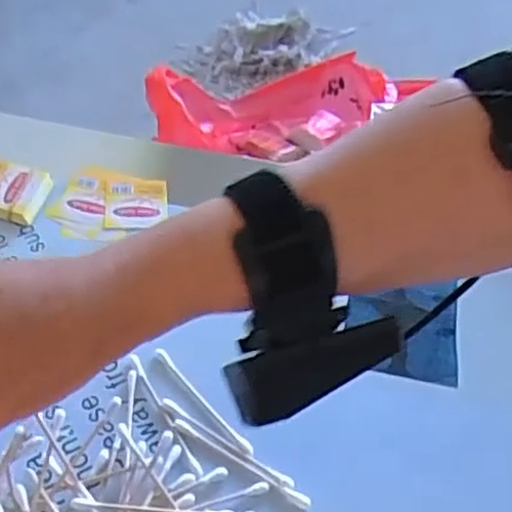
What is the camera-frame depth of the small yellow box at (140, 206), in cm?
44.4
